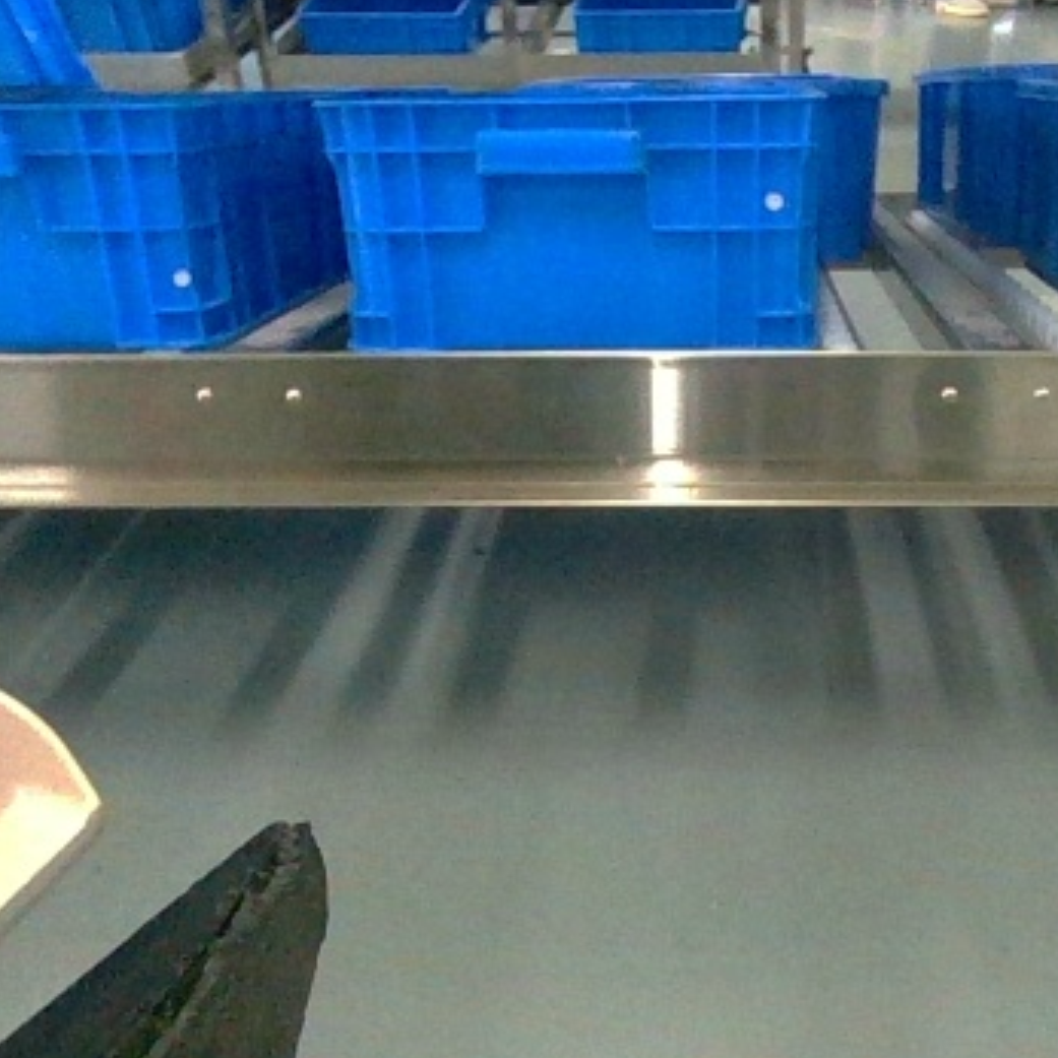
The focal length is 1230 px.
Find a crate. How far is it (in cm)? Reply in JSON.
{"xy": [660, 199], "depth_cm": 77.0}
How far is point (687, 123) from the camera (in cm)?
74.8
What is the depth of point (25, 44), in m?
1.443
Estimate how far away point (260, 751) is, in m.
1.017
